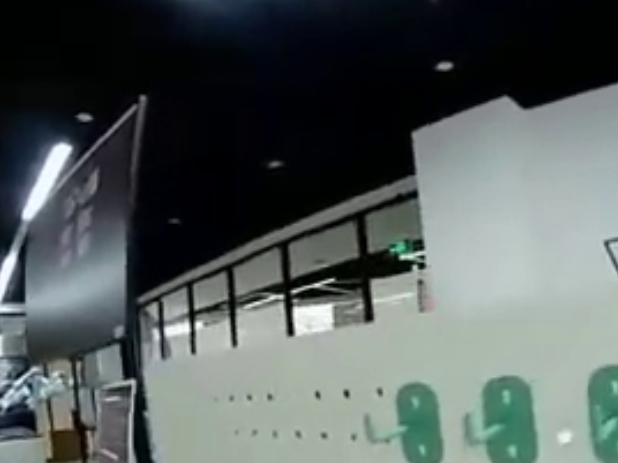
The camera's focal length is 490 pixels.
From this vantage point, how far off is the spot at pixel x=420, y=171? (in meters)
~3.1 m
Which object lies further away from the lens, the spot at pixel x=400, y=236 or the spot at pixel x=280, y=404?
the spot at pixel x=400, y=236
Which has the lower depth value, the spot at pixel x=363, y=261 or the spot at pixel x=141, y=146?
the spot at pixel x=141, y=146
